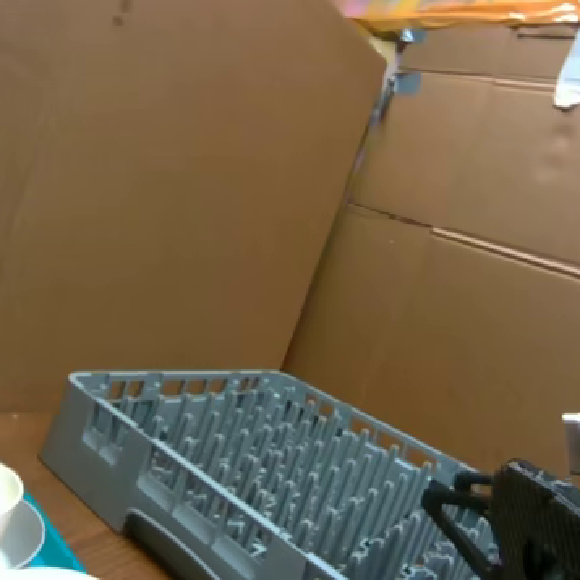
Measured in the wrist cam image, the teal tray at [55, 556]'s vertical distance from the end effector's aim line is 33cm down.
The teal tray has a depth from the camera of 45cm.
The TCP must translate sideways to align with the teal tray, by 16cm to the left.
